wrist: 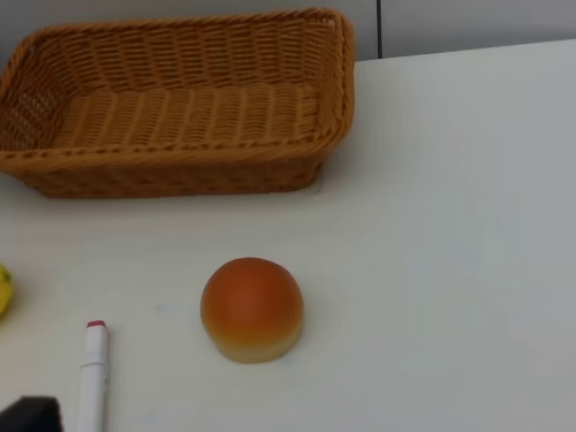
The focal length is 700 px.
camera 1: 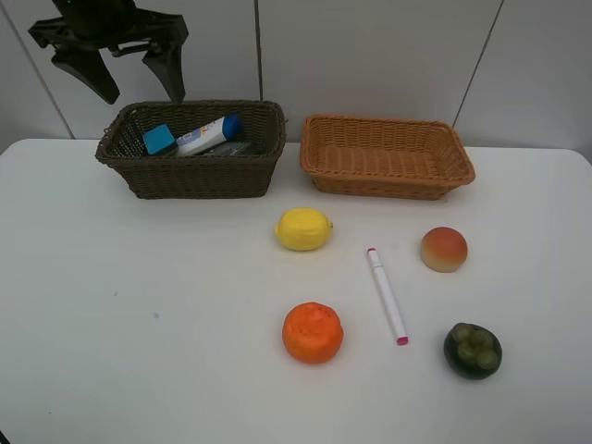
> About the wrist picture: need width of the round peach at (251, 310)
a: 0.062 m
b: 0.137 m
a
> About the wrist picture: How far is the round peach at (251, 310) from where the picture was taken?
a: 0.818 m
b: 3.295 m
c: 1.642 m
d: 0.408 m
d
